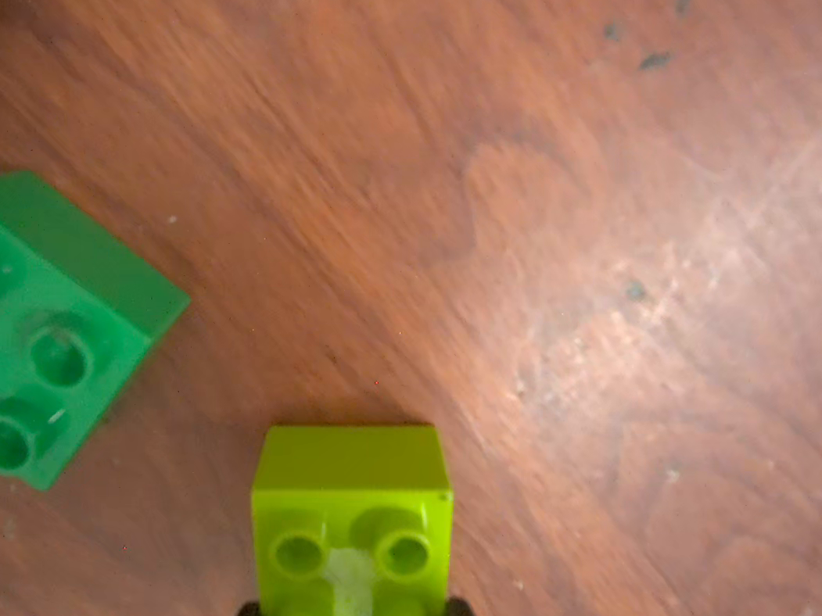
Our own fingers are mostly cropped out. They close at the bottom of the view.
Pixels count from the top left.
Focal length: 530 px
**Nearer to the end effector: the dark green square brick seen at (16,329) or the long lime brick seen at (348,481)?**
The long lime brick.

